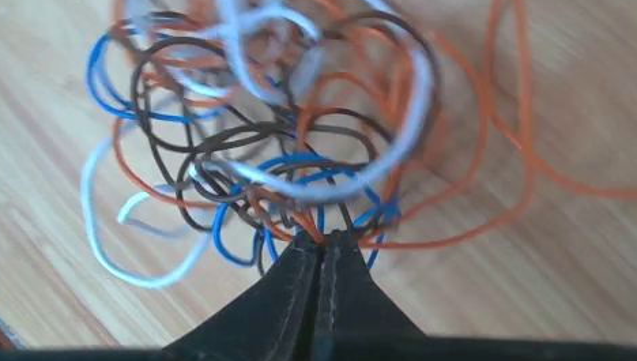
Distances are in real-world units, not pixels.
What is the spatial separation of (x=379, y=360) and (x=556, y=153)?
0.459 feet

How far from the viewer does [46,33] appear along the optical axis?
23.9 cm

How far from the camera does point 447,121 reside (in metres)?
0.170

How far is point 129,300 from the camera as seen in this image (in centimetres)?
26.6

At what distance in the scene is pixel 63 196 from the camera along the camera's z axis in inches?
10.48

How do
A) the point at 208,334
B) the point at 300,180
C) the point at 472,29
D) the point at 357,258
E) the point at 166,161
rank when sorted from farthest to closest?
the point at 166,161 → the point at 300,180 → the point at 472,29 → the point at 357,258 → the point at 208,334

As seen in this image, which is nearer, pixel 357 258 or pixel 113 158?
pixel 357 258

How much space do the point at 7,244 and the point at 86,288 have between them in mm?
55

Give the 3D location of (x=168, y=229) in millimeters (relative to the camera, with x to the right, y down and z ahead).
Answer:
(-61, 20, 240)

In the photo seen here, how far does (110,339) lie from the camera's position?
0.283m

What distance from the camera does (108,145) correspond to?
0.242 meters

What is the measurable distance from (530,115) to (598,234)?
1.51 inches

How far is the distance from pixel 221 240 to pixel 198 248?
1.7 centimetres

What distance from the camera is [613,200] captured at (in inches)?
6.06

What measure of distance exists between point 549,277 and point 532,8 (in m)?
0.077

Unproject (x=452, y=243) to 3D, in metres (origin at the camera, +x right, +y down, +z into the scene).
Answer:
(0.042, 0.020, 0.181)

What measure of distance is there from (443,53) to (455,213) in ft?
0.158

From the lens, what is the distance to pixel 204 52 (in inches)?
7.54

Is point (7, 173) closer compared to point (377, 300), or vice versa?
point (377, 300)

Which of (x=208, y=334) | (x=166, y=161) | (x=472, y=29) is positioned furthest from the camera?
(x=166, y=161)

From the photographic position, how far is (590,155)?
0.153 m

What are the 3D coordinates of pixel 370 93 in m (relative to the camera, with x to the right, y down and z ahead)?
(0.016, -0.026, 0.176)

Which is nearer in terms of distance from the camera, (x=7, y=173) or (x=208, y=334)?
(x=208, y=334)
